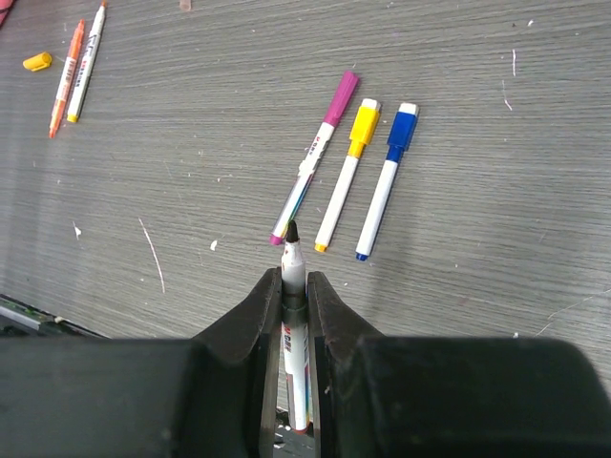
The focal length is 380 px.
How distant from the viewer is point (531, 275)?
0.730ft

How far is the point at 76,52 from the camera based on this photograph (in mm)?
420

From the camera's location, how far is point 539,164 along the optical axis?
0.223 meters

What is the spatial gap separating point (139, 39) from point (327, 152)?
25.0 centimetres

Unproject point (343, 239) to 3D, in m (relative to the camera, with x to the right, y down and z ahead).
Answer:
(0.031, 0.005, 0.275)

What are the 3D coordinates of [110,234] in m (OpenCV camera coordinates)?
(-0.197, 0.001, 0.386)

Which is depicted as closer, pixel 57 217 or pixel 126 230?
pixel 126 230

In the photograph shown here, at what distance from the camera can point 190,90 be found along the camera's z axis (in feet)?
1.138

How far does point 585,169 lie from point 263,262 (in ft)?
0.728

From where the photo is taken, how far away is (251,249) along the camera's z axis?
0.309 metres

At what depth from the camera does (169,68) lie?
0.360 m

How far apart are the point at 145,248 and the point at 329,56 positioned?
24.1cm

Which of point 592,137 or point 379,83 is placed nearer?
point 592,137

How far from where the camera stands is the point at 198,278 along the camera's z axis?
33.2cm

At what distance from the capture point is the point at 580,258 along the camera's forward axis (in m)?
0.212

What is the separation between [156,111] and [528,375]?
393 mm

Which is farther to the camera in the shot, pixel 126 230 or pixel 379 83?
pixel 126 230

